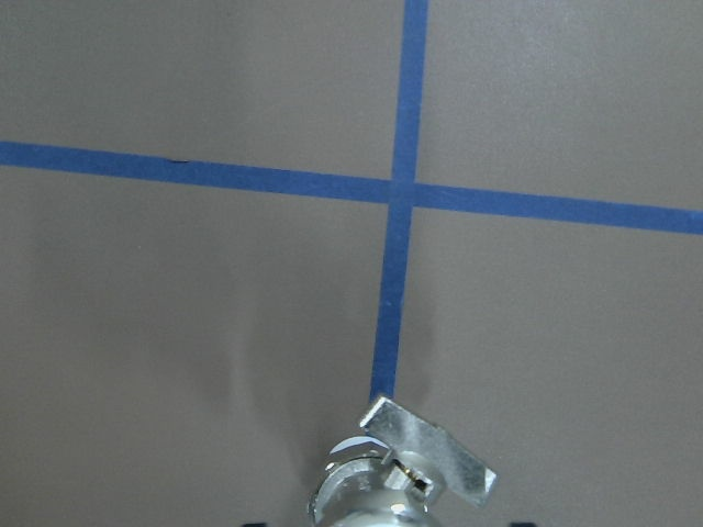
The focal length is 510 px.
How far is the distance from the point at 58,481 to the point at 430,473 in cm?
15.5

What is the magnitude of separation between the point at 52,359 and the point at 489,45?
0.223 m

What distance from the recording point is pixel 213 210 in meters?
0.211

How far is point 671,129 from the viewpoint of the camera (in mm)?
214

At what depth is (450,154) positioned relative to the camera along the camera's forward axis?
21.3cm

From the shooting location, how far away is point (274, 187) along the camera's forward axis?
211mm

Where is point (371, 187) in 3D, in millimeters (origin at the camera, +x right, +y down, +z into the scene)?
(8, -33, 212)

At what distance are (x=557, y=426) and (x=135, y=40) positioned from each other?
9.36 inches

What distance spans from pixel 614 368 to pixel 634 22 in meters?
0.146

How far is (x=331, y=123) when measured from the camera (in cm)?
21.2

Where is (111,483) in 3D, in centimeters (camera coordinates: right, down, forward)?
(-9.9, 9.0, 20.9)

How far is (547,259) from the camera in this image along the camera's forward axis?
21.3 centimetres

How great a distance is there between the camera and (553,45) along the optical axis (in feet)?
0.701

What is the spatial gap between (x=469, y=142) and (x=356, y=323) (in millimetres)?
89

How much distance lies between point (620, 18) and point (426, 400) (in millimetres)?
180

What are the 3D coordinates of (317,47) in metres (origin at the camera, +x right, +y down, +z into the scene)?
(-0.014, -0.091, 0.212)

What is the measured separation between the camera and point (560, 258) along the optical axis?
21.3 centimetres

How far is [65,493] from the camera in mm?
208
